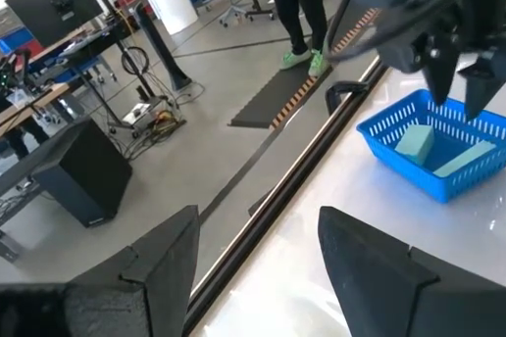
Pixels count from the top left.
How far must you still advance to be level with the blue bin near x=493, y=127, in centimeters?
26.2 centimeters.
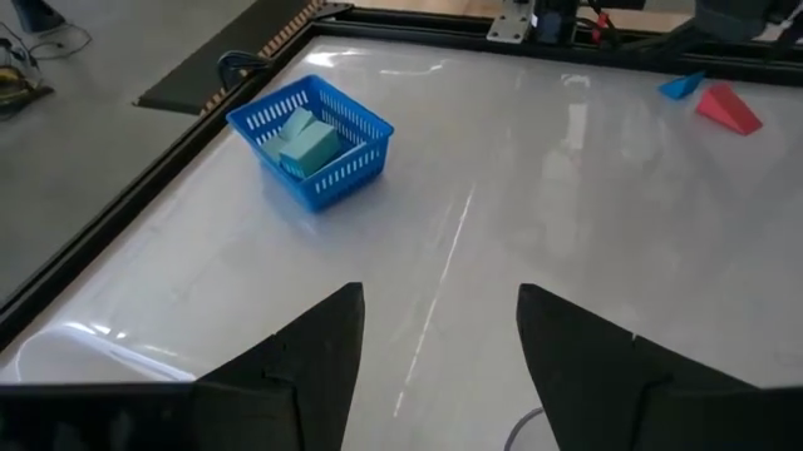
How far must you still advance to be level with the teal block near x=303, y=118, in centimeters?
37.7 centimeters.
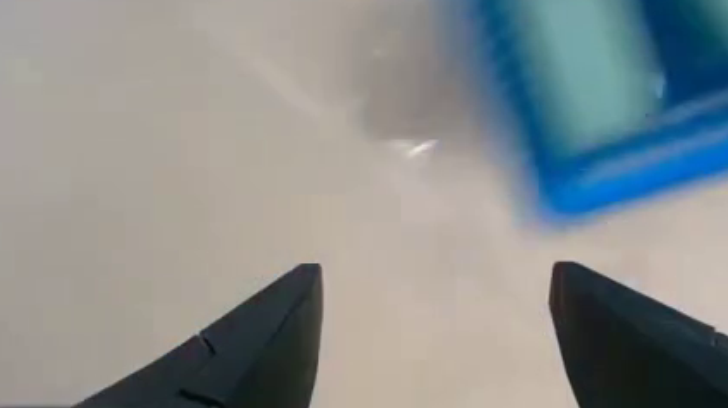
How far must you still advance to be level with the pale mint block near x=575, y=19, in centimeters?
9.1 centimeters.
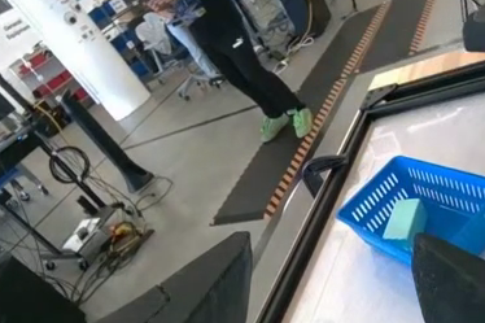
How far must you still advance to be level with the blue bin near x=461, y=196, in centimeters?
32.5 centimeters.
